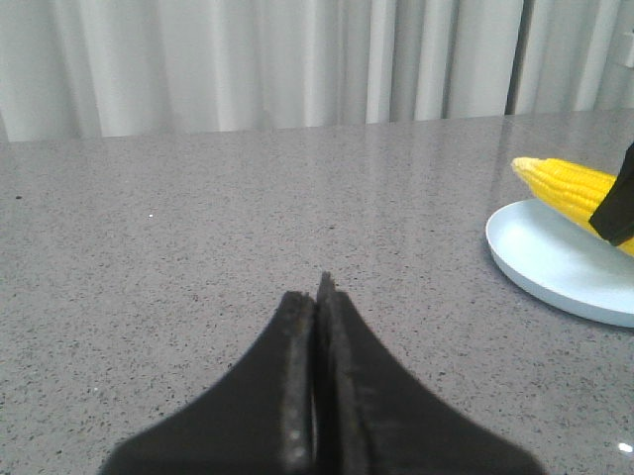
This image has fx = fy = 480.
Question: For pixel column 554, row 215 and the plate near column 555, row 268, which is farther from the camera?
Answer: Pixel column 554, row 215.

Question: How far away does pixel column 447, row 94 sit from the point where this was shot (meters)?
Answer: 0.829 meters.

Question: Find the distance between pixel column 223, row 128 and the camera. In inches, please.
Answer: 29.9 inches.

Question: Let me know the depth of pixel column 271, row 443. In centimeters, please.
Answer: 6.0 centimeters.

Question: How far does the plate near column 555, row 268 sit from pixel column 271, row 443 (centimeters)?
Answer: 40.3 centimeters.

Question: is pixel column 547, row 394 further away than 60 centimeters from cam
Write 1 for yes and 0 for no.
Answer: 0

